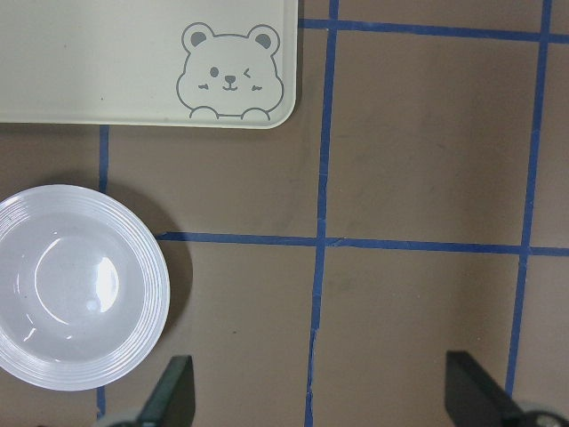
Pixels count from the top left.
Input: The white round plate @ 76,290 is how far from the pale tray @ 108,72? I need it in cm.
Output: 24.3 cm
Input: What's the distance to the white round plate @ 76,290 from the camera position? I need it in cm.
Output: 46.5 cm
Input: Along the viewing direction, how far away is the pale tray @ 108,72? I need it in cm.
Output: 44.5 cm
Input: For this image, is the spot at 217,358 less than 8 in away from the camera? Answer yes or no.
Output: no
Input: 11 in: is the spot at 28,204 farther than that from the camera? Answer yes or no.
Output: yes
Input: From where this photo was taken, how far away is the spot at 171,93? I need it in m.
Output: 0.449 m
